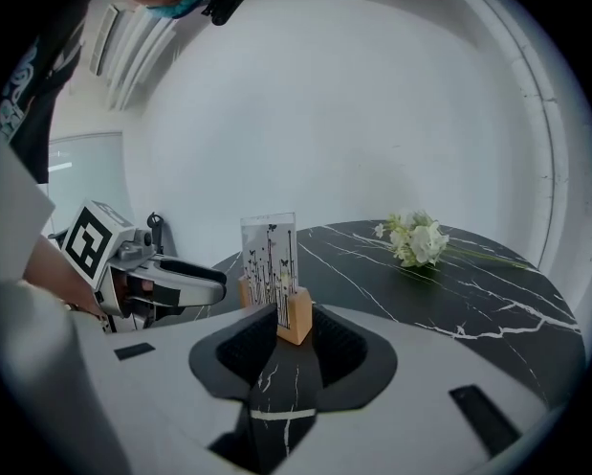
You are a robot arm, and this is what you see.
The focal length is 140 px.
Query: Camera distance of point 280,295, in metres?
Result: 0.157 m
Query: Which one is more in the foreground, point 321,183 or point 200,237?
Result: point 321,183
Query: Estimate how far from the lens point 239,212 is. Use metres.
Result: 0.800 m
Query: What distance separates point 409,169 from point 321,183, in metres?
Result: 0.357 m
